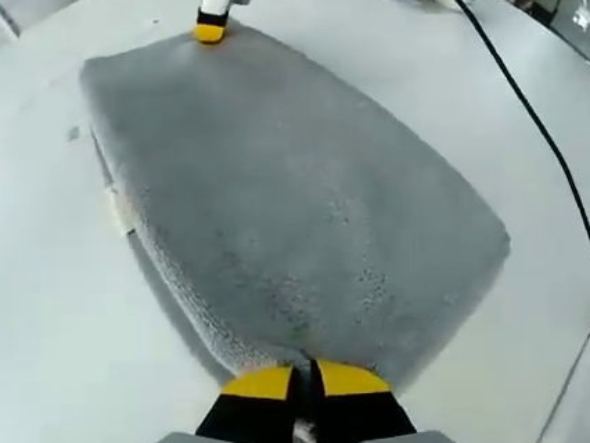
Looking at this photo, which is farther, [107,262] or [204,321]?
[107,262]

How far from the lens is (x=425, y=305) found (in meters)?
0.123

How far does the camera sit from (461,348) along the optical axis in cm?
13.0

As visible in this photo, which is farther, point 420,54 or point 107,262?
point 420,54

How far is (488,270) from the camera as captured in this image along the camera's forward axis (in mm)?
132

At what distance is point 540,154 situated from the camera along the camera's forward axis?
0.222m

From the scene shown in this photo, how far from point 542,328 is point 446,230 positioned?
4.23 inches

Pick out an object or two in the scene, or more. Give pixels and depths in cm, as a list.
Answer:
- part-folded grey towel (287, 200): 14.5 cm

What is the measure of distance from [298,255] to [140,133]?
0.419 feet

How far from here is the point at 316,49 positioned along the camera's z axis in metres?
0.264

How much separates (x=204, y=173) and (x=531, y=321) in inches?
8.71

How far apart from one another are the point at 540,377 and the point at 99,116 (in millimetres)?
358

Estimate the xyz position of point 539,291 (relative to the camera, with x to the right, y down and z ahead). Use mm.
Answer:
(170, 48, 148)

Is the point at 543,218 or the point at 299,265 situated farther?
the point at 543,218

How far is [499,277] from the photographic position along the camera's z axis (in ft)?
0.499

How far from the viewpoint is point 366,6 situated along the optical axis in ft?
1.188

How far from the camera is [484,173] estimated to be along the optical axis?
195 mm

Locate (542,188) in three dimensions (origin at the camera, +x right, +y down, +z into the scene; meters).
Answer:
(0.225, -0.033, 0.197)
